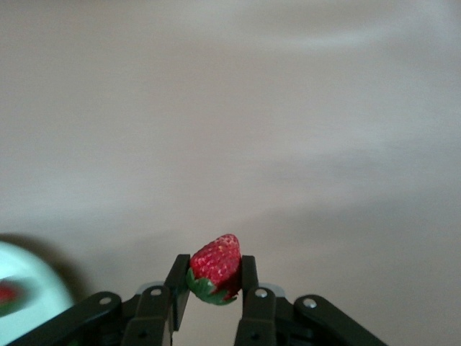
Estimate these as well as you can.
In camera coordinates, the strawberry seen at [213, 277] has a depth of 13.9 centimeters.
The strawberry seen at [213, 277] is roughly 2.7 centimeters across.
